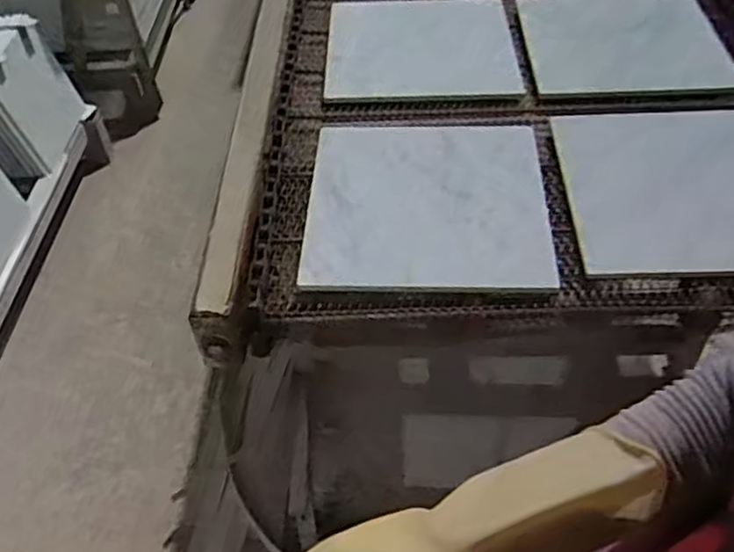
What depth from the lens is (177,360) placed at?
1.64 metres

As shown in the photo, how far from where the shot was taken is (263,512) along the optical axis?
1.35 m

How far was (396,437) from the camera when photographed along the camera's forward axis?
148.8 centimetres

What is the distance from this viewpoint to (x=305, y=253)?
0.83m

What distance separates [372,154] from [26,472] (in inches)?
39.56

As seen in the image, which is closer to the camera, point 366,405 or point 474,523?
point 474,523

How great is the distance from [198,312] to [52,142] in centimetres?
135.2

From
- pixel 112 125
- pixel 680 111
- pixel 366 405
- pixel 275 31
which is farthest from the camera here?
pixel 112 125

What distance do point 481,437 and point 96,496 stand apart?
2.618 ft

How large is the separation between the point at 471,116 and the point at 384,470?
2.524 ft

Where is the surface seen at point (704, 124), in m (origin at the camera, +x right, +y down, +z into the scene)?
(0.459, -0.206, 0.954)

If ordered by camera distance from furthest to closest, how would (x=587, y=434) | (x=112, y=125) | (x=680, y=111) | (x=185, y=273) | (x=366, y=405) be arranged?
(x=112, y=125)
(x=185, y=273)
(x=366, y=405)
(x=680, y=111)
(x=587, y=434)

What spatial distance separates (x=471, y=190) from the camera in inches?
36.26

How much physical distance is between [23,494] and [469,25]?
123.5cm

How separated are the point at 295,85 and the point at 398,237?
38.3cm

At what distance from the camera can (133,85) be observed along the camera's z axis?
2.16 metres

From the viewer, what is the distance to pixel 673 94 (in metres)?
1.02

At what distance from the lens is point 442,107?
3.401 ft

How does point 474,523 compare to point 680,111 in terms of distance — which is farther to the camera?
point 680,111

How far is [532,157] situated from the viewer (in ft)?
3.12

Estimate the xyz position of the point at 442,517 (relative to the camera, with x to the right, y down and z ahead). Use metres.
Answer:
(0.041, 0.130, 0.377)

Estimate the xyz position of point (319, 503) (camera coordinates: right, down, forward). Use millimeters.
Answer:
(-94, 446, 1377)
